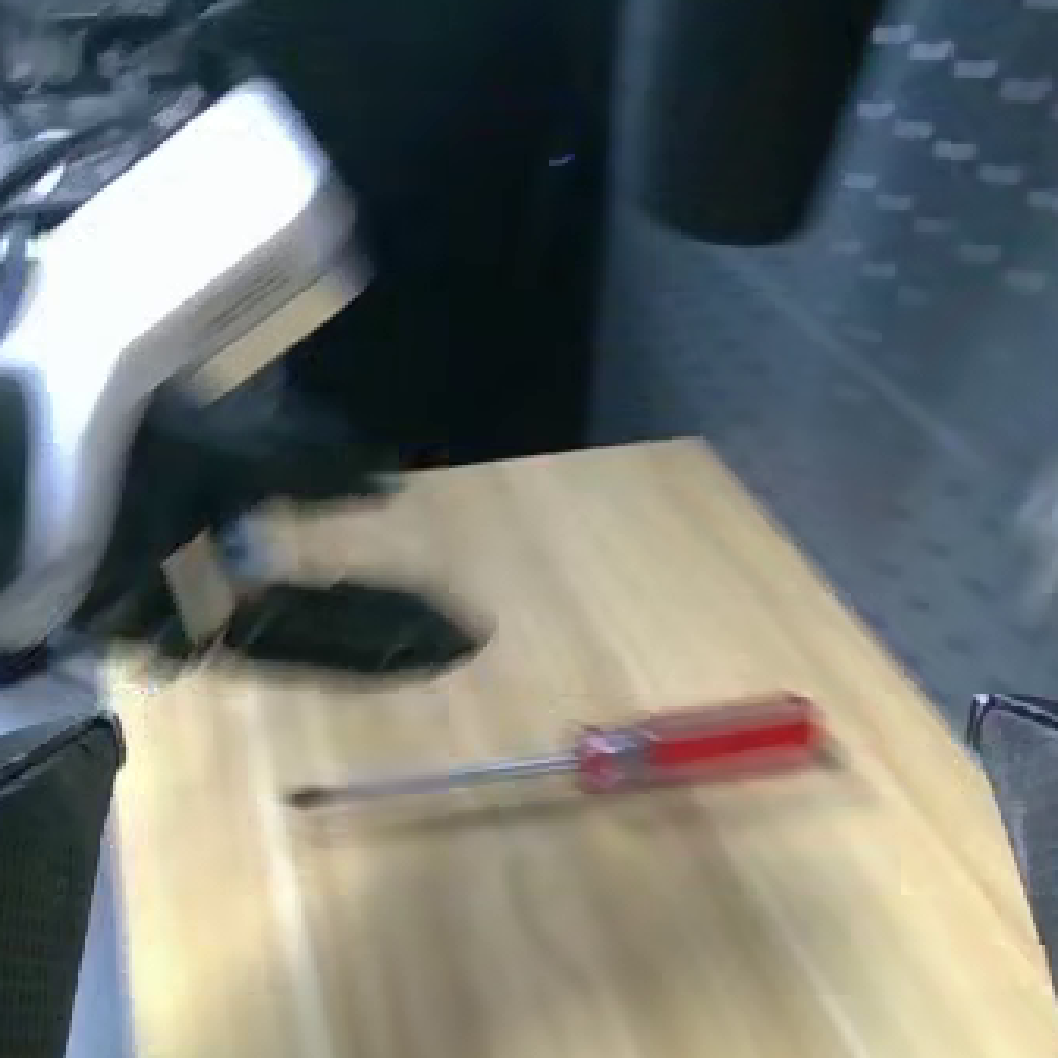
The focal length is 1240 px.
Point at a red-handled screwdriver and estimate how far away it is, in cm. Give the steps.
Position in the image: (773, 736)
Edges: (298, 809), (819, 727)
Span in the image = √((819 − 298)² + (809 − 727)²) = 527 px
Actual span ≈ 17.2 cm
Depth = focal length × actual span ÷ span in the image = 1240 × 17.2 ÷ 527 = 40.5 cm
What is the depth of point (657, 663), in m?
0.456
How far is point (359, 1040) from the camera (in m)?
0.328
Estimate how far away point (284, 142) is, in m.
0.219
